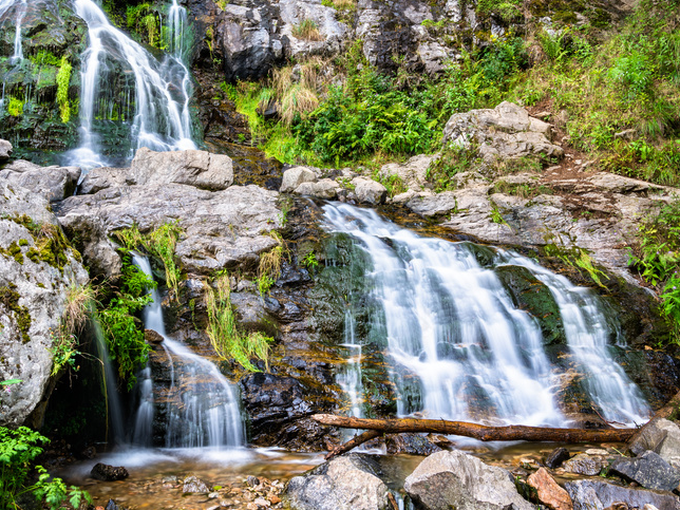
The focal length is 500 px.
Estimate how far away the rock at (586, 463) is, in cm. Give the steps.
Endpoints: (564, 461), (603, 467)
Physical span ≈ 30.9 cm
Span in the image = √((603 − 564)² + (467 − 461)²) = 39 px
Distance from the camera = focal length × physical span ÷ span in the image = 500 × 30.9 ÷ 39 = 396.2 cm
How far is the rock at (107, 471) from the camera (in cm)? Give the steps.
Endpoints: (91, 469), (128, 476)
Physical span ≈ 28.7 cm
Span in the image = √((128 − 91)² + (476 − 469)²) = 38 px
Distance from the camera = focal length × physical span ÷ span in the image = 500 × 28.7 ÷ 38 = 377.6 cm
